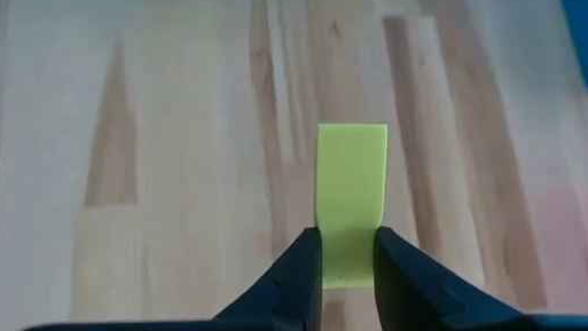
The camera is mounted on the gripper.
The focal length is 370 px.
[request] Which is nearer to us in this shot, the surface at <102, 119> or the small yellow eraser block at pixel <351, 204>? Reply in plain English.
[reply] The surface at <102, 119> and the small yellow eraser block at pixel <351, 204> differ in depth, and the closer of them is the small yellow eraser block at pixel <351, 204>.
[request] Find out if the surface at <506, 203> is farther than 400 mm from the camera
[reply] Nope.
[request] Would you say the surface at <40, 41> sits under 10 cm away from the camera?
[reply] Nope.
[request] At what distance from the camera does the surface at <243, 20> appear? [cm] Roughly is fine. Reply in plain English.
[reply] The surface at <243, 20> appears at a camera distance of 28 cm.
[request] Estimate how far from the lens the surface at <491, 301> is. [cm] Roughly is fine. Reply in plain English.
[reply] The camera sees the surface at <491, 301> at a depth of 6 cm.
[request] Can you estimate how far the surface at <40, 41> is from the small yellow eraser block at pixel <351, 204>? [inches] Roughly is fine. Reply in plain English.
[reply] The small yellow eraser block at pixel <351, 204> and the surface at <40, 41> are 10 in apart.
